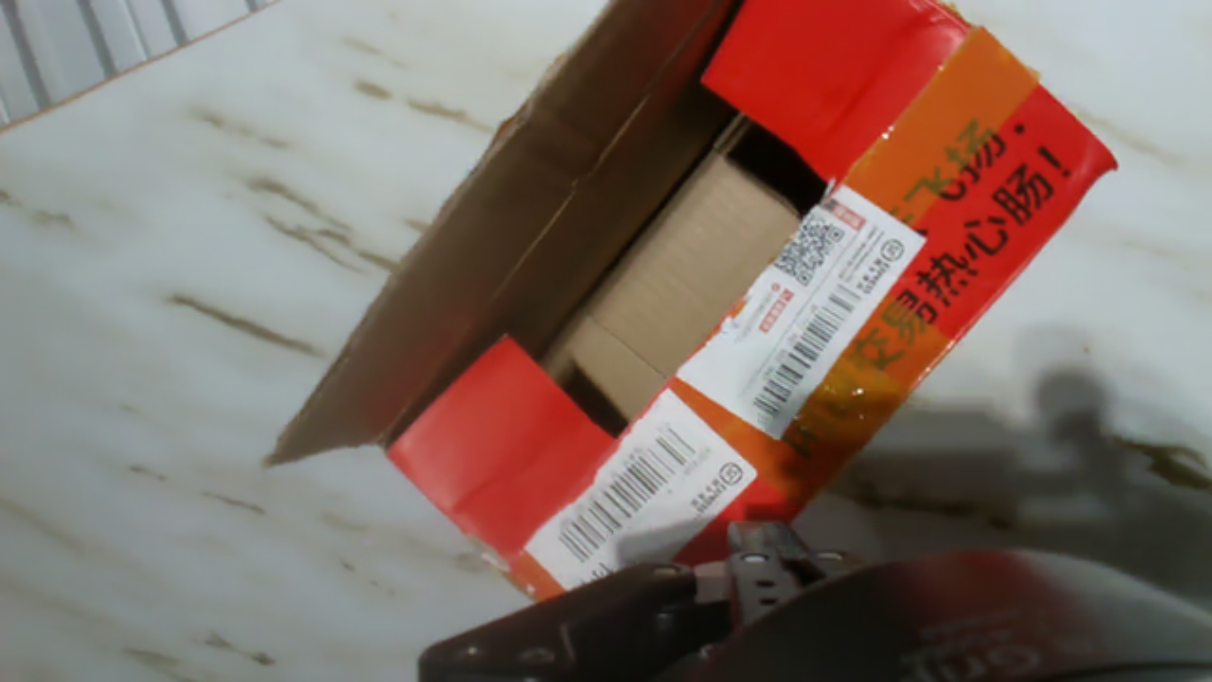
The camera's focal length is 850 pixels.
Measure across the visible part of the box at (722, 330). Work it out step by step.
Real size ≈ 14.4 cm
Endpoints: (501, 133), (857, 450)
Size in pixels = √((857 − 501)² + (450 − 133)²) = 477 px
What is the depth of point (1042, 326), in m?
0.393
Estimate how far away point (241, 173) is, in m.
0.448
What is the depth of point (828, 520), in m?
0.417
